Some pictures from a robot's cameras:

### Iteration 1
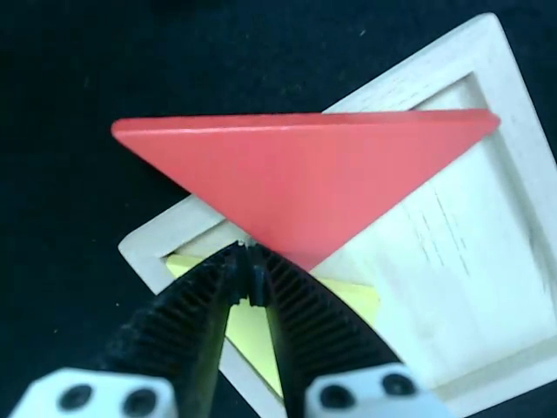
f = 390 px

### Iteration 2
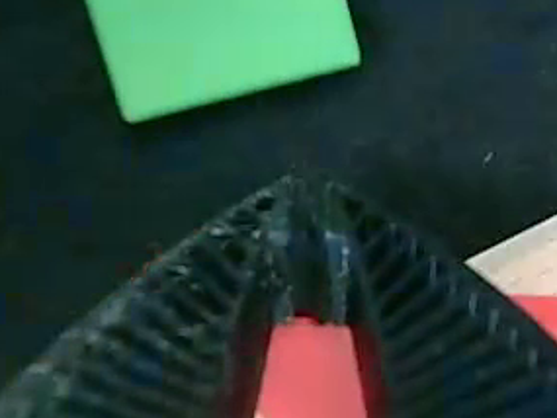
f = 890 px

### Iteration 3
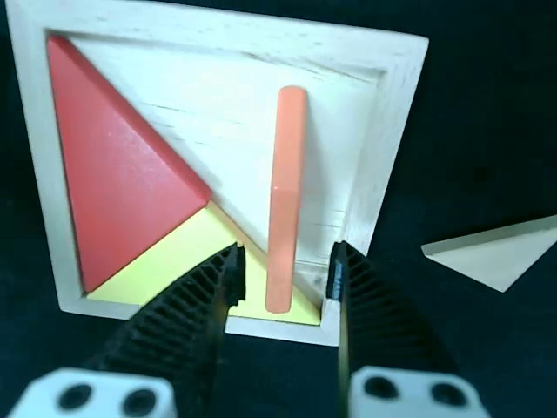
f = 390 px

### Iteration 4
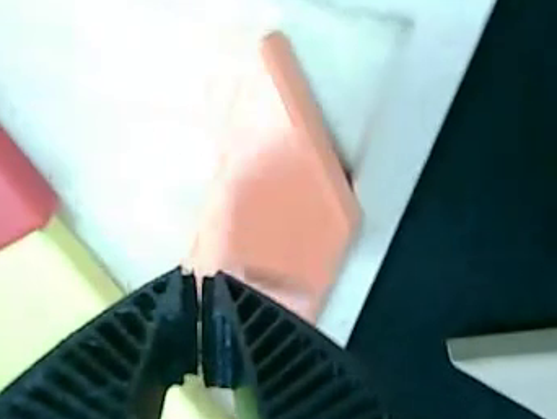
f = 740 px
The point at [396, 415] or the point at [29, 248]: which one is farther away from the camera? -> point at [29, 248]
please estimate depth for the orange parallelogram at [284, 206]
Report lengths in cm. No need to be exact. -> 13
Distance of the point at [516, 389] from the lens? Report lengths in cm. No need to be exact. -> 16
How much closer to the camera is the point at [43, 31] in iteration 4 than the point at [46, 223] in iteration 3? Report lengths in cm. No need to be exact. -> 3
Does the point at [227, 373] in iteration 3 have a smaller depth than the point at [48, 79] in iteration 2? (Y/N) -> N.
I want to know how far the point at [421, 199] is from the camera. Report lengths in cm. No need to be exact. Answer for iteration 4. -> 14
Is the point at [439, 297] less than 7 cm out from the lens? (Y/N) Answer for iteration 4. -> N.
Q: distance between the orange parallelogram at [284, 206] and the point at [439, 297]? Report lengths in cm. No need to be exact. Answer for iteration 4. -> 4
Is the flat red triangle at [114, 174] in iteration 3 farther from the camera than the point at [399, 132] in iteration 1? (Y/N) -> Y.
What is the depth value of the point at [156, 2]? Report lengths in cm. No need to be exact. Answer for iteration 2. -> 13
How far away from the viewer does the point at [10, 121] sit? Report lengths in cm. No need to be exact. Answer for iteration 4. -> 13
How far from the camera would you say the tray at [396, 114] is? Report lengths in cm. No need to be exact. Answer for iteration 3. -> 13
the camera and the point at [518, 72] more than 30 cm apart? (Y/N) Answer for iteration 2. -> N.
